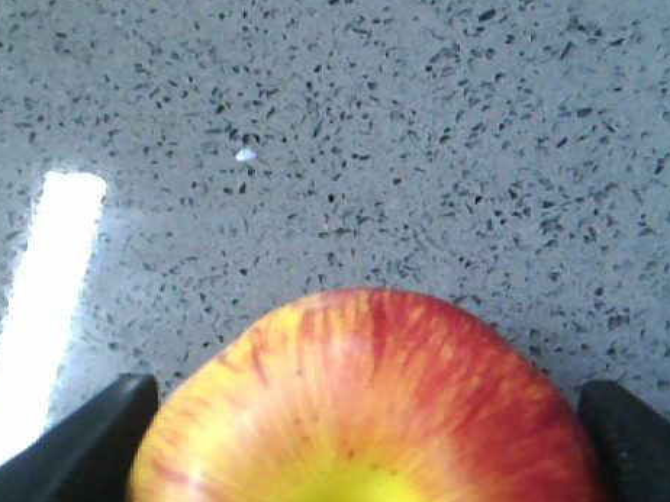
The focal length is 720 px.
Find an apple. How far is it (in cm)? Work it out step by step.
Location: (369, 463)
Edges: (138, 455), (593, 455)
Size in the image = 593 - 138 = 455 px
Real size ≈ 6.0 cm
Distance = focal length × real size / size in the image = 720 × 6.0 / 455 = 9.5 cm
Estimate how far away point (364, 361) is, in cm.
9.1
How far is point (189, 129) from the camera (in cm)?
17.3
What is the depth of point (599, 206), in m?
0.164
